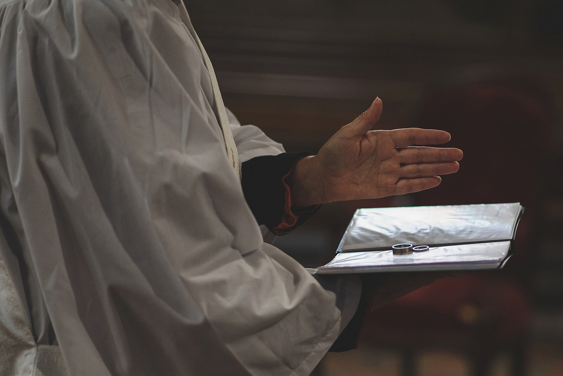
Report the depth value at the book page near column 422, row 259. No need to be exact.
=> I'd say 33 inches.
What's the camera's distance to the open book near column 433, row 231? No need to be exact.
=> Estimated at 40 inches.
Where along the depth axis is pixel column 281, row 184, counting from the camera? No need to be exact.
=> About 43 inches from the camera.
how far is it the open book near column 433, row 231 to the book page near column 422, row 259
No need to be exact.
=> Around 7 inches, point to point.
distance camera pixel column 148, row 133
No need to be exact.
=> That's 32 inches.
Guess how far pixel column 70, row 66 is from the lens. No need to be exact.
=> Maybe 32 inches.
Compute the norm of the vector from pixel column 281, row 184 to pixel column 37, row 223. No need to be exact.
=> About 15 inches.
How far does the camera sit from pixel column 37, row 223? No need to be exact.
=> That's 32 inches.
